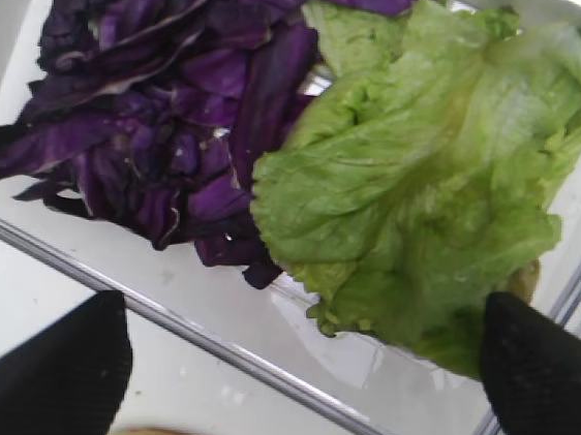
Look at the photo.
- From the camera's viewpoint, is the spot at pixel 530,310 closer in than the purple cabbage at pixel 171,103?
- yes
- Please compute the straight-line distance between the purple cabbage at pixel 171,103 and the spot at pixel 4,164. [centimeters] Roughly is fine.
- 6 centimetres
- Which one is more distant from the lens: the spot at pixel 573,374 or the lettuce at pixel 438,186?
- the lettuce at pixel 438,186
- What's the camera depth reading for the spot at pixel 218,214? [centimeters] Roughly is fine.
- 18 centimetres
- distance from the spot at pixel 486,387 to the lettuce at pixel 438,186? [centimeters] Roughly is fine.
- 6 centimetres
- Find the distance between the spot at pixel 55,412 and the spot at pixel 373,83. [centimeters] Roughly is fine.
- 12 centimetres
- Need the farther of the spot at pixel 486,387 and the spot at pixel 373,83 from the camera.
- the spot at pixel 373,83
